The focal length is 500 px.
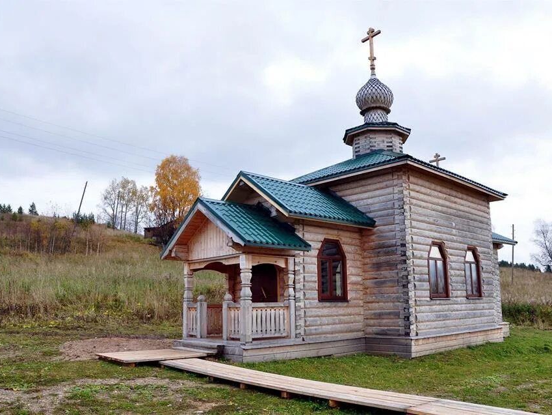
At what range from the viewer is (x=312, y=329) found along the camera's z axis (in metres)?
11.1

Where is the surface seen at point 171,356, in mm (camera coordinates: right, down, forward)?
(-2063, 2923, 9964)

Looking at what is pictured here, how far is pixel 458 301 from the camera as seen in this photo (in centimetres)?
1348

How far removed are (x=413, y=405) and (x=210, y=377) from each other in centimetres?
372

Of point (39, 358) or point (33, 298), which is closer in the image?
point (39, 358)

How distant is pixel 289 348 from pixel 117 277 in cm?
1131

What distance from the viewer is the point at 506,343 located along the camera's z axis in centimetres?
1429

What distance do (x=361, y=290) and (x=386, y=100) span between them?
22.0 ft

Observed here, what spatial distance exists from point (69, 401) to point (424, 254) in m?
8.70

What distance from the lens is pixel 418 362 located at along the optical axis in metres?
11.0

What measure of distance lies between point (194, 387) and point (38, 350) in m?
5.20

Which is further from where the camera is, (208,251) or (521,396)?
(208,251)

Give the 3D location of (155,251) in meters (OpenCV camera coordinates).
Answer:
(-8.34, 3.07, 35.08)

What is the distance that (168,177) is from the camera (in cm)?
4168

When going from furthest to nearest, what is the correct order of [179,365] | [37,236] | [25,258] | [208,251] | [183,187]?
[183,187]
[37,236]
[25,258]
[208,251]
[179,365]

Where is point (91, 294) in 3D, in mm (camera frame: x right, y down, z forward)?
(-6368, 2984, 17481)

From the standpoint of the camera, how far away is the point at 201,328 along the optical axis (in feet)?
37.7

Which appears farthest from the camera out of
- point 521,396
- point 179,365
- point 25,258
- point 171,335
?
point 25,258

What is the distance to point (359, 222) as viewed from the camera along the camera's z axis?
39.3 ft

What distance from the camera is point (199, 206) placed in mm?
11060

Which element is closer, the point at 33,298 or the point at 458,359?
the point at 458,359

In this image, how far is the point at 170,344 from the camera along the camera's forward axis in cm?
1226

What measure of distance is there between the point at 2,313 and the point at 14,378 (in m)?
8.47
